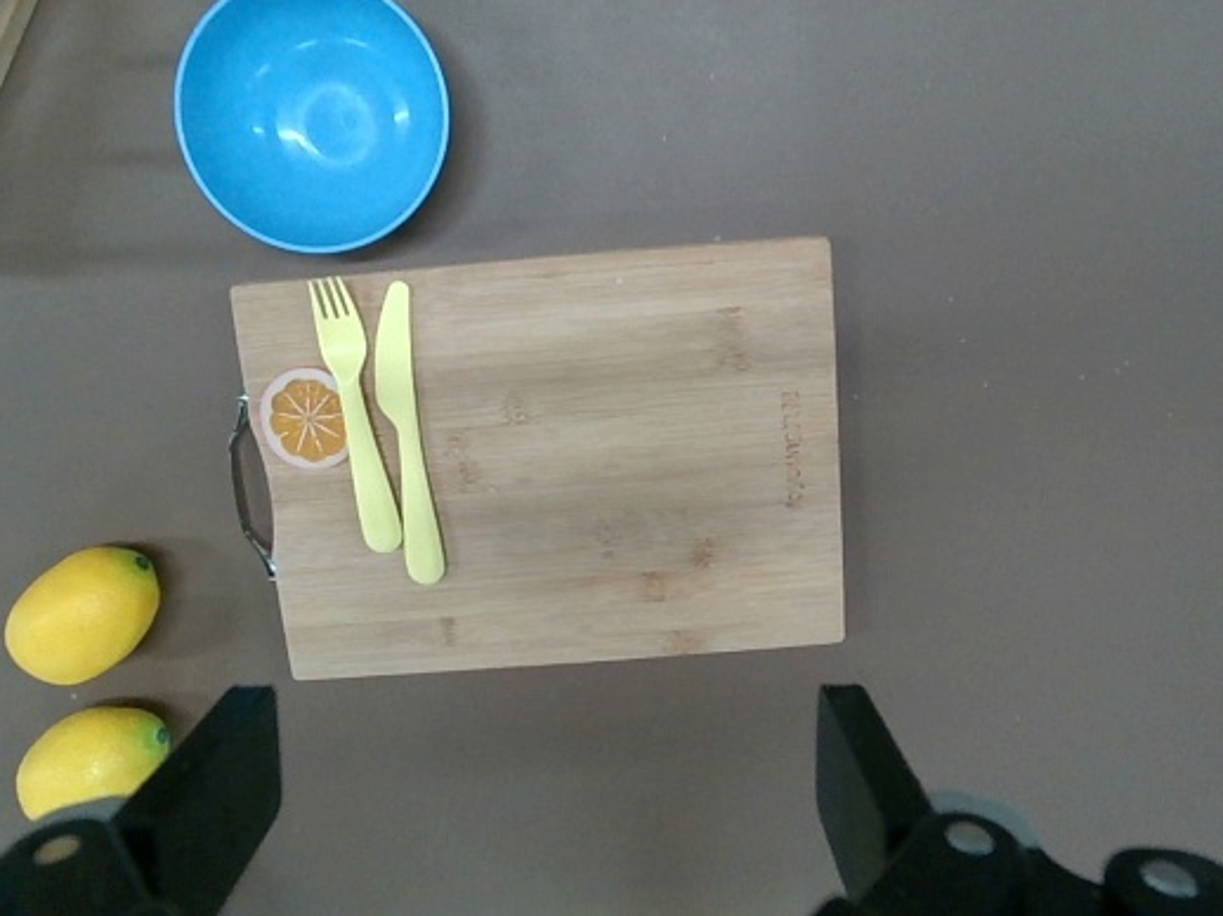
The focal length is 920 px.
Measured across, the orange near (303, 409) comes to 1.8 in.
